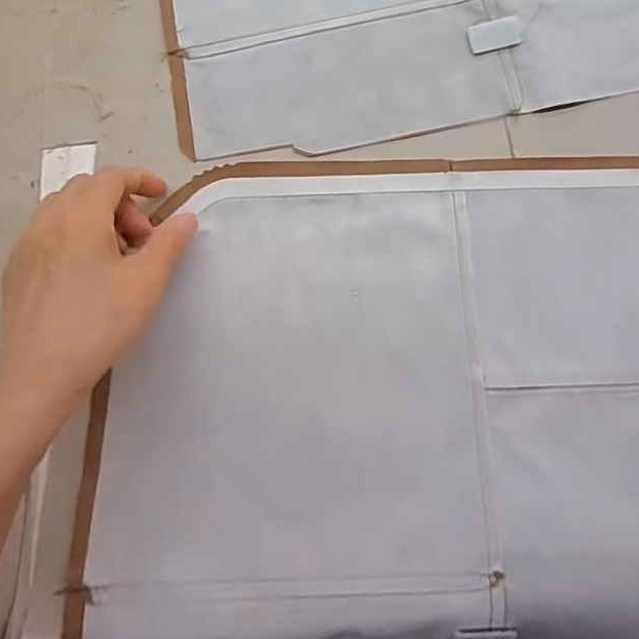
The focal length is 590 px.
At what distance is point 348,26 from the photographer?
35.3 cm

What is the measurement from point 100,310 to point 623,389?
0.925 ft

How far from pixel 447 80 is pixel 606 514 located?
26.4 cm

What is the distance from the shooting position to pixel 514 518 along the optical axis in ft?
1.105

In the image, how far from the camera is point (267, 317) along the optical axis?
0.348m

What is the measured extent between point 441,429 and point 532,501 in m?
0.059

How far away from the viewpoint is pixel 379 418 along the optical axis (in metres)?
0.344

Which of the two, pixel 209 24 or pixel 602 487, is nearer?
pixel 602 487

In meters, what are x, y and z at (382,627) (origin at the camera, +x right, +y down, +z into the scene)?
(0.034, 0.152, 0.342)

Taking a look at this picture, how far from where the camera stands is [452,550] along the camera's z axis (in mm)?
336

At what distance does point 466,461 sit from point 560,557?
0.212 ft

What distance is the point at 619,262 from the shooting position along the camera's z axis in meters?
0.345

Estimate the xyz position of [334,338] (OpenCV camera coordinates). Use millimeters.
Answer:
(9, 8, 347)

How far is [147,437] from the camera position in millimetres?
348

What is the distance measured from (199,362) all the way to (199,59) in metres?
0.195

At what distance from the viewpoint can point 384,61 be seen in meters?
0.349

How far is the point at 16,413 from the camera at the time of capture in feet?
0.872

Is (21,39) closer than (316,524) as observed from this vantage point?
No

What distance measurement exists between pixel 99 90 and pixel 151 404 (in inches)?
7.98

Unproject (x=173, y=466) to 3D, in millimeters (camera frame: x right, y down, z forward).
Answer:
(-77, 74, 345)
